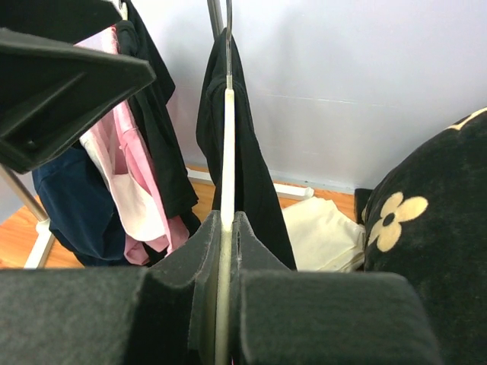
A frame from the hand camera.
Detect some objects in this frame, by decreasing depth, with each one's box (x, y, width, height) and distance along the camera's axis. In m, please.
1. white clothes rack: [0, 0, 314, 268], 0.682 m
2. cream cloth: [282, 197, 82, 74], 0.650 m
3. pink garment: [80, 28, 109, 237], 0.452 m
4. navy blue garment: [33, 143, 96, 123], 0.405 m
5. black garment: [116, 1, 83, 231], 0.376 m
6. black flower cushion: [362, 108, 125, 257], 0.373 m

